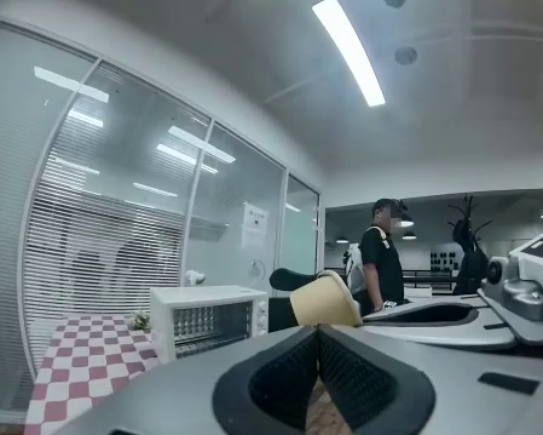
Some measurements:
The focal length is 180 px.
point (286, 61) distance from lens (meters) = 1.7
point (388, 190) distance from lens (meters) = 2.1
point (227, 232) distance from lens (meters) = 1.6
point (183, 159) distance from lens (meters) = 1.4
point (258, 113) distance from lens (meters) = 2.0
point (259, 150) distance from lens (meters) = 2.0
